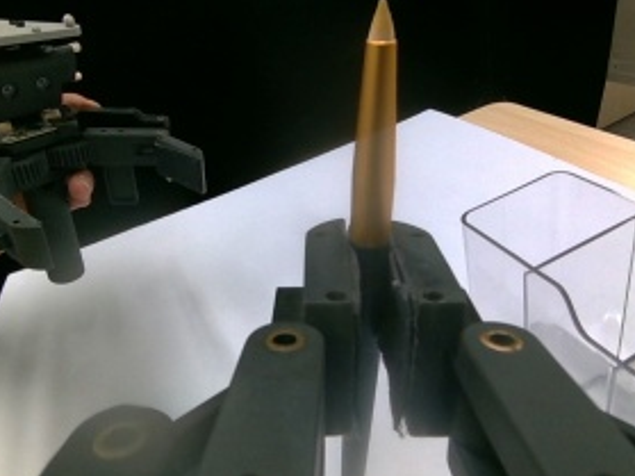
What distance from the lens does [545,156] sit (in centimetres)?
43.6

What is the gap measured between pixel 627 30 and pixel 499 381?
169.2 cm

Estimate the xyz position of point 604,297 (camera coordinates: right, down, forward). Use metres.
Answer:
(0.128, 0.026, 0.218)

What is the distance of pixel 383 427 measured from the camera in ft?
0.84

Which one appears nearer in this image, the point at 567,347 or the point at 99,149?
the point at 567,347

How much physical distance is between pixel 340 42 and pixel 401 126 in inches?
17.02

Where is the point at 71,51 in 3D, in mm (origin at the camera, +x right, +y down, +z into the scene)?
(-138, -105, 276)

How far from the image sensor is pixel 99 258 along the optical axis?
1.580 feet

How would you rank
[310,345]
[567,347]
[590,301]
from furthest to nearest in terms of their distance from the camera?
[590,301] → [567,347] → [310,345]

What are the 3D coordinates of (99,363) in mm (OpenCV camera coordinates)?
(-155, 89, 353)

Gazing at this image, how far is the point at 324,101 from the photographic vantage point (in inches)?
37.77

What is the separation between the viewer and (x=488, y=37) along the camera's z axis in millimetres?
1028

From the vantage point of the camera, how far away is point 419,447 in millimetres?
243

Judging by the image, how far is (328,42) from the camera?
0.91m

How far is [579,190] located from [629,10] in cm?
149.3

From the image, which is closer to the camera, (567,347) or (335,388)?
(335,388)

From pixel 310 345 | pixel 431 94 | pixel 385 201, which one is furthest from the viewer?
pixel 431 94

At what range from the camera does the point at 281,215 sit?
464mm

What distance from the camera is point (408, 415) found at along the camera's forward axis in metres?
0.08

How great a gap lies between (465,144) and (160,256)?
0.31m

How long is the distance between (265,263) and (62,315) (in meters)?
0.17

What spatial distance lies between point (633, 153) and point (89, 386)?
19.18 inches

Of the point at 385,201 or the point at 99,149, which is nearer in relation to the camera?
the point at 385,201
